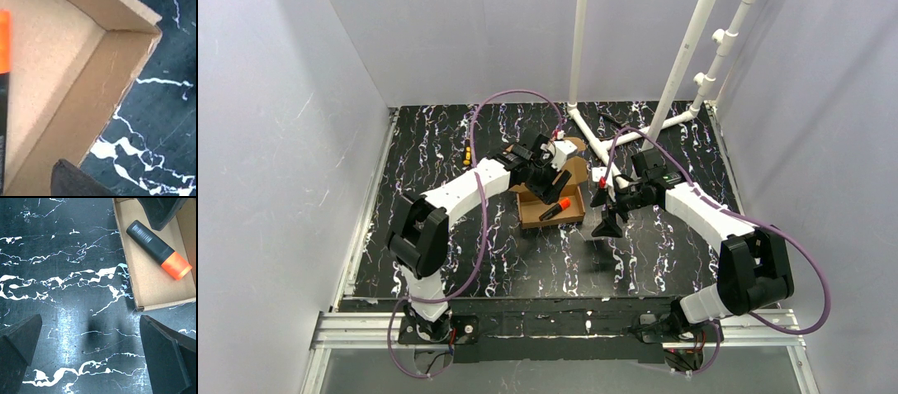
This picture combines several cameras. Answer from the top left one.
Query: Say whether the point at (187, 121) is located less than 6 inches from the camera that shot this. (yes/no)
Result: No.
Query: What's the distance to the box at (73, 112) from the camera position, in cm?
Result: 22.8
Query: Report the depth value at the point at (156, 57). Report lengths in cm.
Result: 26.3
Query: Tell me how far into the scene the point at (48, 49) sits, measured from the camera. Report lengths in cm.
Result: 23.6
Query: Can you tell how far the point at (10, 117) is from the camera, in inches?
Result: 9.3
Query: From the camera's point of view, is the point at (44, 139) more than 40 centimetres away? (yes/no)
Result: No.
